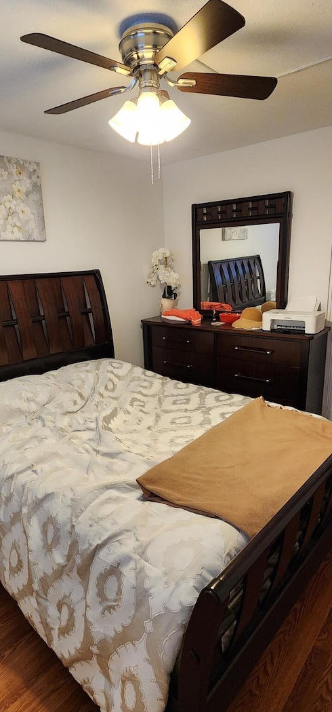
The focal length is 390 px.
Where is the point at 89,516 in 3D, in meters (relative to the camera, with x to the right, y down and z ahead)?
(-0.27, 0.56, 1.35)

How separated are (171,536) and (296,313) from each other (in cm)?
213

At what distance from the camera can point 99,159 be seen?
3.19 meters

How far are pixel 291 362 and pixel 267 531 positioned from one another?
1.98 meters

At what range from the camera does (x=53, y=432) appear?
203 centimetres

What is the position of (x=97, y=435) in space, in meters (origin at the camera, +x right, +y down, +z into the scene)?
(-0.36, 0.41, 2.03)

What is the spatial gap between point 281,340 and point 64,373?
1.55 m

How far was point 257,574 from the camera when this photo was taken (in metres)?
1.05

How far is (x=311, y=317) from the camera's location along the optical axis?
9.26ft

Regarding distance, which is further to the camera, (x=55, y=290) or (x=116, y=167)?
(x=116, y=167)

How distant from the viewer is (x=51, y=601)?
1393mm

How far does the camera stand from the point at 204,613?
2.82 ft

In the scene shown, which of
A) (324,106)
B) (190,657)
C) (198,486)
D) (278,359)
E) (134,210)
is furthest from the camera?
(134,210)

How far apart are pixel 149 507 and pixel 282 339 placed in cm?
185

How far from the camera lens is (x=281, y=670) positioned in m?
1.49

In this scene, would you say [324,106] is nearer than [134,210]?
Yes

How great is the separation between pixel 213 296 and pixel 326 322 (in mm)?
1025

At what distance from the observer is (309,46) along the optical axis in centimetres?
171

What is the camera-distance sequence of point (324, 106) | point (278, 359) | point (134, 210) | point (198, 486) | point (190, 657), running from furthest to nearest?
point (134, 210), point (278, 359), point (324, 106), point (198, 486), point (190, 657)

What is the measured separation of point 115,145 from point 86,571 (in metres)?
2.84

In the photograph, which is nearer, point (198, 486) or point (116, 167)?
point (198, 486)

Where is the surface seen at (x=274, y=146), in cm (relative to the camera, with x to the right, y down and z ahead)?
(84, -162, 311)

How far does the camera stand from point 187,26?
3.71 feet
